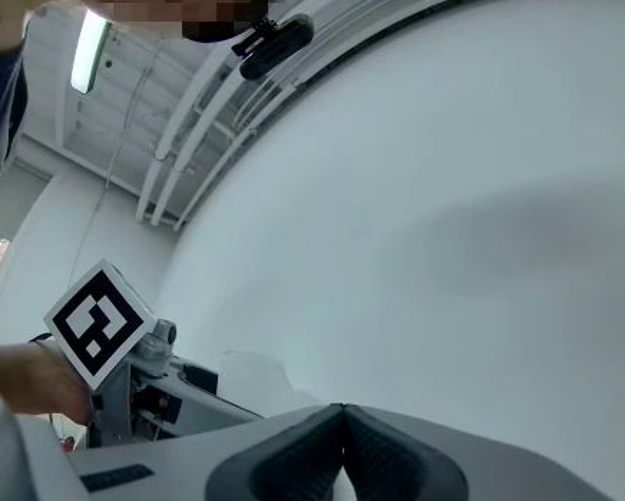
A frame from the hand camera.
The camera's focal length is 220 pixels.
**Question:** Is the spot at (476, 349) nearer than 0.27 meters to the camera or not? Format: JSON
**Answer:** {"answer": true}

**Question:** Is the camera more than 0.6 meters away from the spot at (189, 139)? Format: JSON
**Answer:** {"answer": true}

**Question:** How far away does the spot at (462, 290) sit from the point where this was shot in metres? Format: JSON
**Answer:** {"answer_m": 0.166}

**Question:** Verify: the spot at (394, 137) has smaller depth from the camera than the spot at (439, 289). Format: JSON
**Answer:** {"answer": false}

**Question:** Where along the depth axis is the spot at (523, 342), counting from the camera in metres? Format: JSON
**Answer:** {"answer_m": 0.105}

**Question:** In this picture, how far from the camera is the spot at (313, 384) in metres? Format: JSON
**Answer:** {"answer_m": 0.241}

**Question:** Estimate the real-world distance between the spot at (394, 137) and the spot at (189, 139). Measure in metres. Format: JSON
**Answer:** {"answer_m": 1.483}

